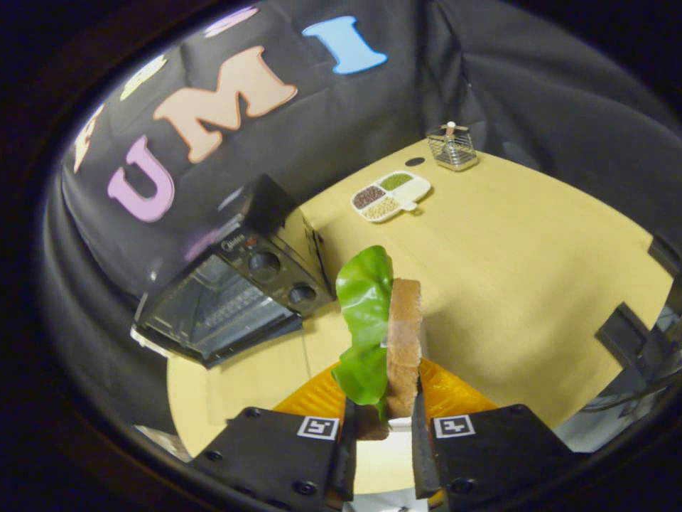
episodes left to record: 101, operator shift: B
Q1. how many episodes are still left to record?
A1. There are 101 episodes left to record.

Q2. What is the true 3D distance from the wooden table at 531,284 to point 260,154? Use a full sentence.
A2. From the wooden table at 531,284 to point 260,154 it is 70.9 cm.

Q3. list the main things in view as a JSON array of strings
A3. ["toaster oven", "divided white dish", "wire basket", "green leaf", "bread slice", "table", "wall letters", "black fabric", "gripper"]

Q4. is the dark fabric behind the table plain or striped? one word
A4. Plain

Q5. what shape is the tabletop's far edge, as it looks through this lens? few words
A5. curved, like an arc

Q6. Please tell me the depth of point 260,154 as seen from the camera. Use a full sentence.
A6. Along the camera's viewing axis, point 260,154 is 59.1 cm out.

